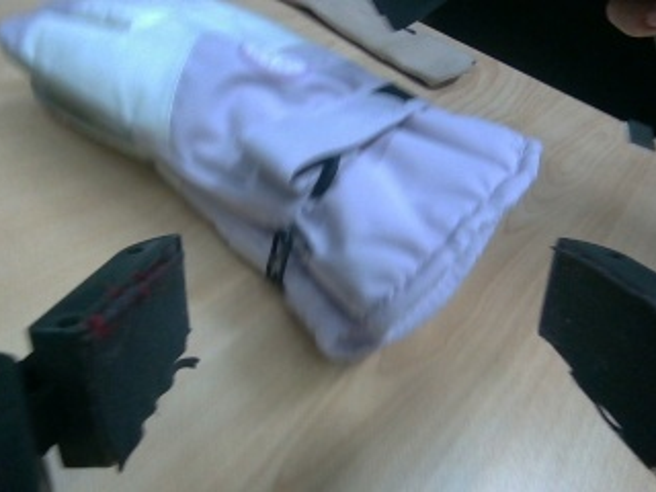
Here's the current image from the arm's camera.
Query: How much distance separates the camera from the cuff seen at <372, 236>? No need to be exact.
Result: 148 mm
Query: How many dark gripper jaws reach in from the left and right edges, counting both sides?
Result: Two
Query: What's the depth to the spot at pixel <503, 290>? No need to be exact.
Result: 225 mm
Query: distance camera the spot at pixel <242, 404>
No need to be exact.
Result: 159 mm
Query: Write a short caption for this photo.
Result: Padded fabric item on a wooden table
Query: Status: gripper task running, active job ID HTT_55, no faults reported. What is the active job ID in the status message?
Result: HTT_55
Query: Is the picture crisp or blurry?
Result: Somewhat blurry
